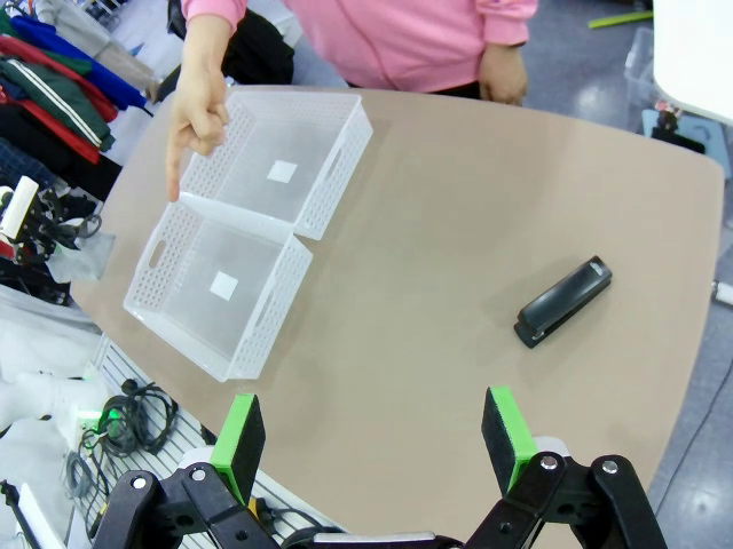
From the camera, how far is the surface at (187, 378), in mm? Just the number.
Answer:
614
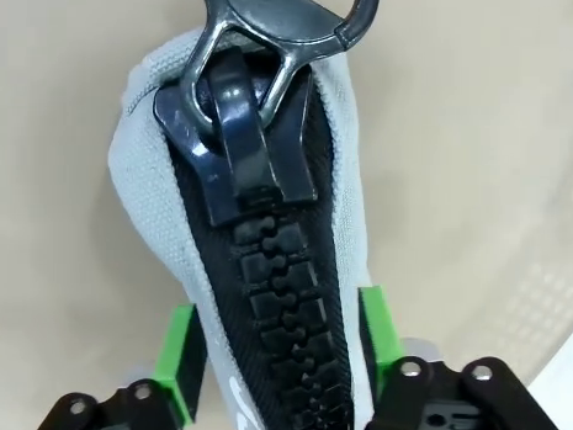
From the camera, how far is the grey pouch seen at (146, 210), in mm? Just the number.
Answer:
105
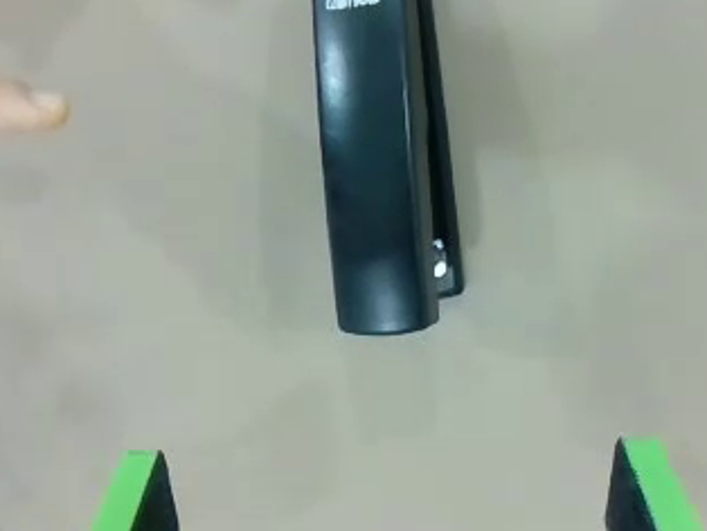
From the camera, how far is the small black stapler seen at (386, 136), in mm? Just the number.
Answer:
225
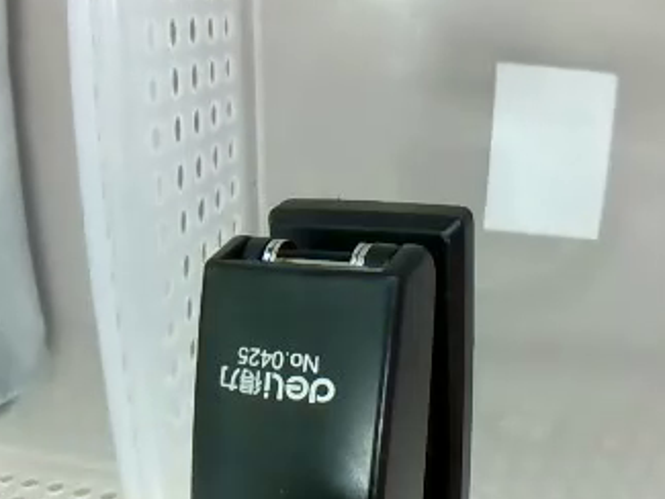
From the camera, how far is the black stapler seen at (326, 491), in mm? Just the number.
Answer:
85
